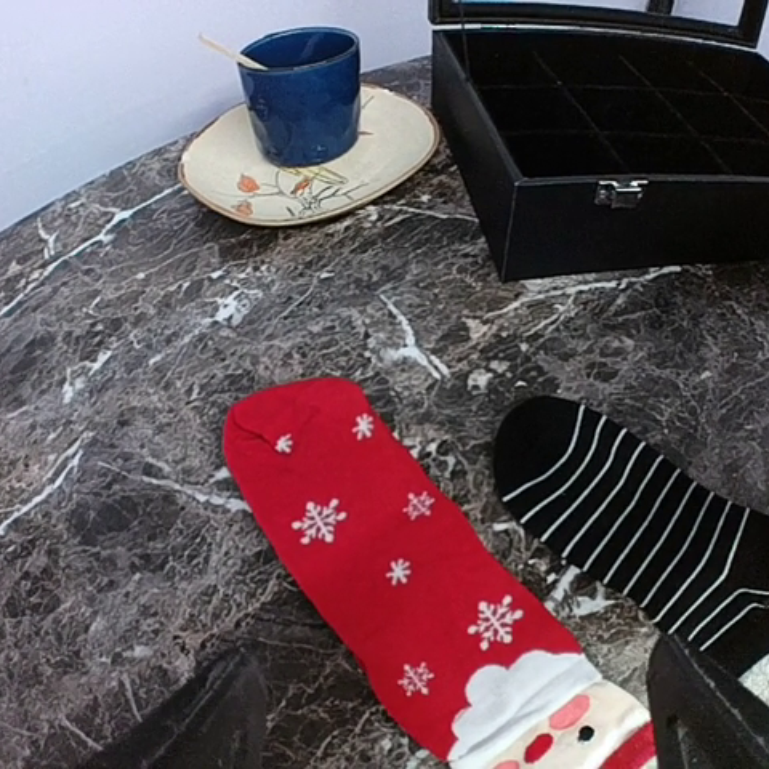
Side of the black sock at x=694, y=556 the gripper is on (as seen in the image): left
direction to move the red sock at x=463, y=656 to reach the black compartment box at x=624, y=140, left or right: right
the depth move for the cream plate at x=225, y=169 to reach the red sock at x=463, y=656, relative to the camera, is closer
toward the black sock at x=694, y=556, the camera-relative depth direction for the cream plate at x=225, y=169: closer
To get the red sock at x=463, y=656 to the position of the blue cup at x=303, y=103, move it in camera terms 10.5 cm to the left, 30.8 cm up and 12.4 cm forward.
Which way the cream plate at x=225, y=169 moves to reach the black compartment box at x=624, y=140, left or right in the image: right.
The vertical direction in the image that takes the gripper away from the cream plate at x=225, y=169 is down.
